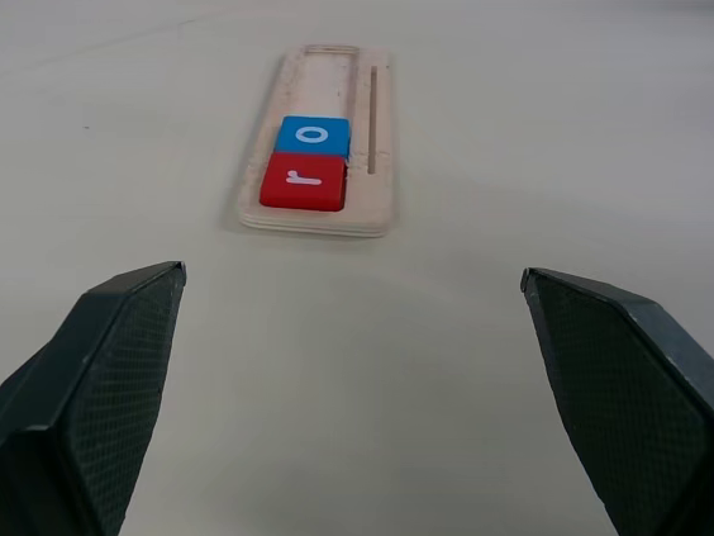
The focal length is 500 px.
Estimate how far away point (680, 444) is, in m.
0.06
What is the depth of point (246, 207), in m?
0.20
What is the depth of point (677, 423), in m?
0.06
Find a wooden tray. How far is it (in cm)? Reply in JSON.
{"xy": [325, 80], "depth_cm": 27.6}
